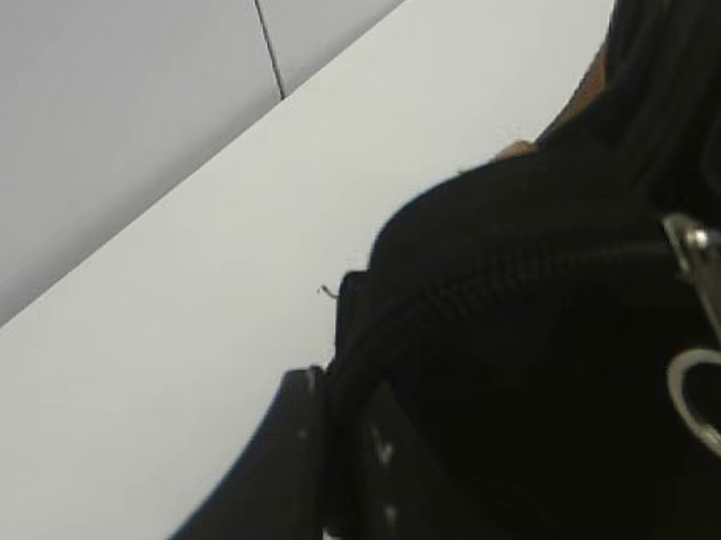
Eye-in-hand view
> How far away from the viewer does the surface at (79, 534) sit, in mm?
Its depth is about 287 mm.
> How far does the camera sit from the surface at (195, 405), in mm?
Depth: 325 mm.
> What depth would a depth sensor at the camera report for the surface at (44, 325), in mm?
I'd estimate 377 mm.
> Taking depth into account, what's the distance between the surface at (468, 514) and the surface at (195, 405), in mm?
Around 258 mm.
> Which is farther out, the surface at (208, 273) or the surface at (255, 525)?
The surface at (208, 273) is further.
